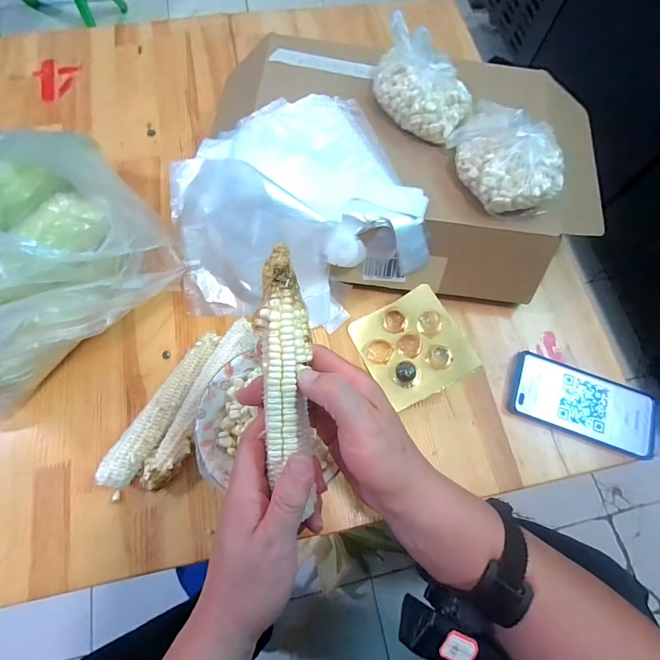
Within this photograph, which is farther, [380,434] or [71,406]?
[71,406]

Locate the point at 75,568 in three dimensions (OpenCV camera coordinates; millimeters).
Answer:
(-249, 234, 348)

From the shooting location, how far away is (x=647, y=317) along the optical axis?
1022 mm

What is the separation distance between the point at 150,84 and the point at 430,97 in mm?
427

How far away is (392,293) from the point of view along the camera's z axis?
45.0 cm

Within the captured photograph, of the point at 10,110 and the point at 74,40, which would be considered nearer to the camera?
the point at 10,110

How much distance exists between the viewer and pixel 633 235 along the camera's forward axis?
3.286 feet

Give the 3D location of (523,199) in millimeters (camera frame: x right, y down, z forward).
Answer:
(196, -131, 374)

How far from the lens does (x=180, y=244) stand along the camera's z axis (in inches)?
16.03

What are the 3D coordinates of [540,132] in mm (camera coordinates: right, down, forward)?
(214, -200, 377)

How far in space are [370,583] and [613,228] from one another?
3.786 feet

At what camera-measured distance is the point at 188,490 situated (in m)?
0.376

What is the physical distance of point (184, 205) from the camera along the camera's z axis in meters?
0.389

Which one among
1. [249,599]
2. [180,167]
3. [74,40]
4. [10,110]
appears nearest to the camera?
[249,599]

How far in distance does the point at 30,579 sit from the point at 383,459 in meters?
0.373

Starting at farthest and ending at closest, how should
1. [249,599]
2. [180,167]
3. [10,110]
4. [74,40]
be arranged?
1. [74,40]
2. [10,110]
3. [180,167]
4. [249,599]

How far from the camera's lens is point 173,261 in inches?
15.95

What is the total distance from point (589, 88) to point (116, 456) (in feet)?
4.874

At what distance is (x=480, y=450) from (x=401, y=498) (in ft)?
0.643

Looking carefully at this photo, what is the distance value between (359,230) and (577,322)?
0.300 meters

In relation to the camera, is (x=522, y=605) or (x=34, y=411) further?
(x=34, y=411)

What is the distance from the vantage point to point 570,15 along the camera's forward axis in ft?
3.538

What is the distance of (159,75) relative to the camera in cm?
56.9
